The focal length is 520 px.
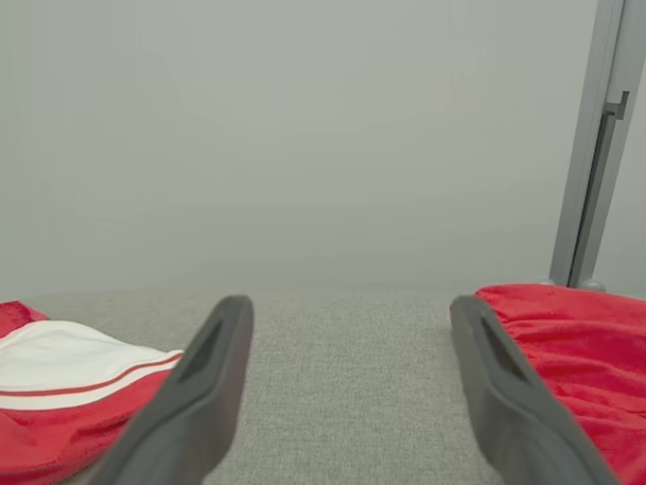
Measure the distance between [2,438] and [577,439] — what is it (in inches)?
10.69

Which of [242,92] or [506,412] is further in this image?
[242,92]

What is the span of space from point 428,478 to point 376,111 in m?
0.51

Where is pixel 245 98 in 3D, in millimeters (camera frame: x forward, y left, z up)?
(686, 97, 183)

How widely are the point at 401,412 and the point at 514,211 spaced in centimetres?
48.3

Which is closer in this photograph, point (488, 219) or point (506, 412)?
point (506, 412)

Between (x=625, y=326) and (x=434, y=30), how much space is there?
45.8 cm

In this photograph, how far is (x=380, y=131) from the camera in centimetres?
68.0

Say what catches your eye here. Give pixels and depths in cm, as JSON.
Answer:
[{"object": "shorts", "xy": [644, 408], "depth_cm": 25.5}]

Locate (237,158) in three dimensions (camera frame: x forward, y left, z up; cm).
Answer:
(71.6, 11.4, 11.0)

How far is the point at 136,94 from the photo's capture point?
701 millimetres

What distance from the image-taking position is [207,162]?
28.47 inches

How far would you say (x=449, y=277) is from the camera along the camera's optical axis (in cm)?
74.2

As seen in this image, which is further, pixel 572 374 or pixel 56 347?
pixel 56 347

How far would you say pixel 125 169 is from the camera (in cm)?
74.0

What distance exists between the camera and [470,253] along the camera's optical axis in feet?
2.38

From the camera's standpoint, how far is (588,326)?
29.7 cm

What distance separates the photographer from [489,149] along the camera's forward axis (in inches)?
26.44
